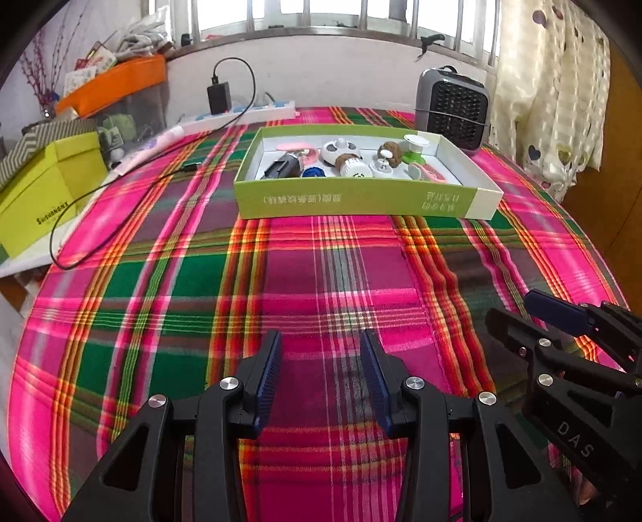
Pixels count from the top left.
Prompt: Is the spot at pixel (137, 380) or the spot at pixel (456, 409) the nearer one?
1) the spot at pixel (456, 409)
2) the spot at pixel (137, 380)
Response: 1

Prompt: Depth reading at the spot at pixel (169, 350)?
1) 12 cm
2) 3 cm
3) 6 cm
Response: 1

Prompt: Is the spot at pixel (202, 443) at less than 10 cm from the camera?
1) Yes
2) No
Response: 1

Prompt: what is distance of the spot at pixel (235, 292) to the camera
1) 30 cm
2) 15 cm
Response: 2

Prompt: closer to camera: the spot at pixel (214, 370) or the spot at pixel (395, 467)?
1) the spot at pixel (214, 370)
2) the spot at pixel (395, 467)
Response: 2

